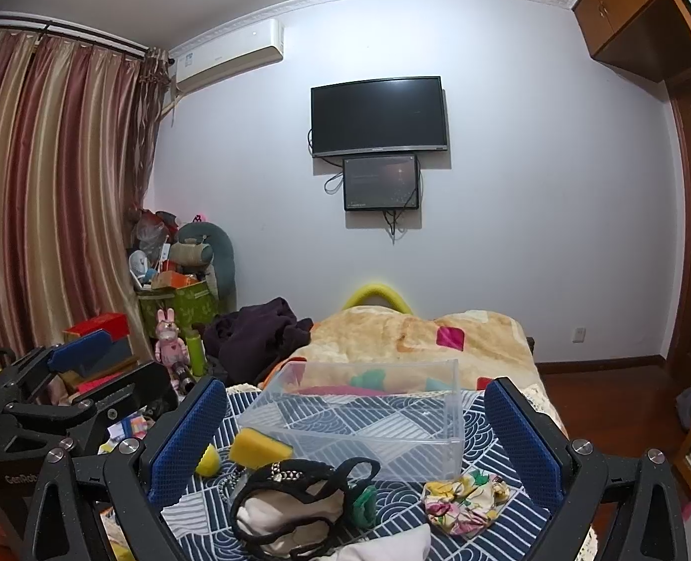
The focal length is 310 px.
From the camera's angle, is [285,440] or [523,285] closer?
[285,440]

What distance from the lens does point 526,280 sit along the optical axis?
152.5 centimetres

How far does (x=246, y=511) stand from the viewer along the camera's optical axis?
20.8 cm

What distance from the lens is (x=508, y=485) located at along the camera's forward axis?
239 millimetres

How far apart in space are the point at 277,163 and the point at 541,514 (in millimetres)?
1932

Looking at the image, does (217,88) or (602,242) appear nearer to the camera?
(602,242)

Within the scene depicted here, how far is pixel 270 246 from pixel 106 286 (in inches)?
43.22

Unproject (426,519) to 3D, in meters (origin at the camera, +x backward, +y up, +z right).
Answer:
(-0.227, -0.234, 0.078)

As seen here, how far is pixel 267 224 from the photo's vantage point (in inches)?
72.76

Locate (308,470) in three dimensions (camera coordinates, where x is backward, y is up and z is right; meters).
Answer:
(-0.209, -0.149, -0.030)

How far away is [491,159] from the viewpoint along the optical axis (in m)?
1.46

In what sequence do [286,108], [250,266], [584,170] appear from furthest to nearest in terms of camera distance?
[250,266] → [286,108] → [584,170]

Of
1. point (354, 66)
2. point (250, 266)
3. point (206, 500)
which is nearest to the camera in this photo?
point (206, 500)

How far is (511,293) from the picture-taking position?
5.125 ft

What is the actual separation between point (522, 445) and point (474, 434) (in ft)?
1.01

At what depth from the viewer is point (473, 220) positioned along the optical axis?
1546 millimetres

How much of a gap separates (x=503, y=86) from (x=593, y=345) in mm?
1672

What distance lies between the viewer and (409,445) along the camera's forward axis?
0.26 meters

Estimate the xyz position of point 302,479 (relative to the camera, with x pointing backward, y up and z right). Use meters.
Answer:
(-0.204, -0.156, -0.035)

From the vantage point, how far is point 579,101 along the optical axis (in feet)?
3.98

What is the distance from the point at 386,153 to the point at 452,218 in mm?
497

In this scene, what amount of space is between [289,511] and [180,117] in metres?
2.53
